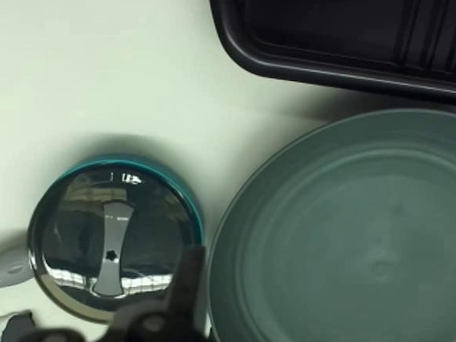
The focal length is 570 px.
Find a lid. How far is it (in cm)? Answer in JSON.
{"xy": [114, 224], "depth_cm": 37.2}
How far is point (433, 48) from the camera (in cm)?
36.5
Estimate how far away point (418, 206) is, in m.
0.40
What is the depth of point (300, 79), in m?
0.35
